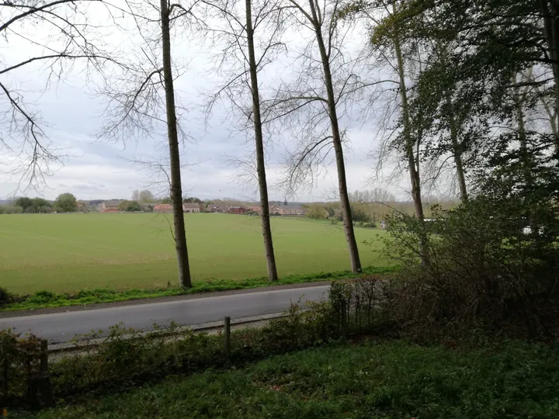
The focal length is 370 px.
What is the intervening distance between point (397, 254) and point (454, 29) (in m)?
5.78

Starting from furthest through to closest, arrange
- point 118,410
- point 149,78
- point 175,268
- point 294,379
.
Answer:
point 175,268, point 149,78, point 294,379, point 118,410

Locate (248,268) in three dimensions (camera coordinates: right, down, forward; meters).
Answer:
(-1.77, 3.38, 21.61)

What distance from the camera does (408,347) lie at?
6742 mm

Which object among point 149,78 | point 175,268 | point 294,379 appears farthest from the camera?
point 175,268

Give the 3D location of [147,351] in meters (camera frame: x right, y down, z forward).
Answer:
(-1.98, 2.13, 5.61)

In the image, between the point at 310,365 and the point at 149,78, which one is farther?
the point at 149,78

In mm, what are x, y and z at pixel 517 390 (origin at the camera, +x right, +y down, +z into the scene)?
(2726, 2077, 4289)

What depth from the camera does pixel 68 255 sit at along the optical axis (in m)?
24.4

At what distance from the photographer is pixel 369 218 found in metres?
18.8

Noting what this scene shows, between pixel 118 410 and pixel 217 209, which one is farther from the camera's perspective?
pixel 217 209

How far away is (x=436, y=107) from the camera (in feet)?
32.3

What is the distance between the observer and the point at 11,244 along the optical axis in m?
26.3

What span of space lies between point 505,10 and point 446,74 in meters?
1.87

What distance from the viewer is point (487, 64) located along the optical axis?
342 inches

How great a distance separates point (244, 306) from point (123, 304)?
3670mm

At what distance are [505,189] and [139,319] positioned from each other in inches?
362

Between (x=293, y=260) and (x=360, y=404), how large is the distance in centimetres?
2119

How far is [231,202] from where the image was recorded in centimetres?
2192

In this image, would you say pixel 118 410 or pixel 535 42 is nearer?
pixel 118 410

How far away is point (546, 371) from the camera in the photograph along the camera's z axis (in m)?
4.96

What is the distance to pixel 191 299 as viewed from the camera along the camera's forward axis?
39.7ft

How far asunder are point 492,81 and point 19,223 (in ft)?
130
